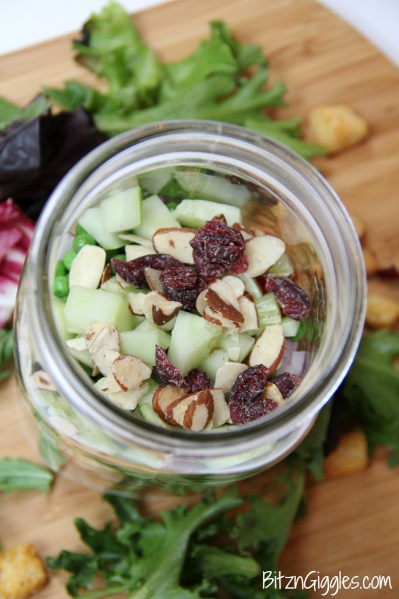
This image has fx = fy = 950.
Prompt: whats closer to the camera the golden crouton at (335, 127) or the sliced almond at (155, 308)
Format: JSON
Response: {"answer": "sliced almond"}

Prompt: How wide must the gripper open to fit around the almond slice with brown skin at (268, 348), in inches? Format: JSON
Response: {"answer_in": 0.3}

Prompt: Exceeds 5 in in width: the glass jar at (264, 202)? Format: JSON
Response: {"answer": false}

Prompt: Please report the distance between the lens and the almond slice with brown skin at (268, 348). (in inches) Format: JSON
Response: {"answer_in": 10.6}

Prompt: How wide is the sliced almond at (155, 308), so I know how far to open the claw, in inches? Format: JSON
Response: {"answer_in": 0.3}

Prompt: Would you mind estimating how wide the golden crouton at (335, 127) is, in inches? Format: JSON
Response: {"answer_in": 0.7}

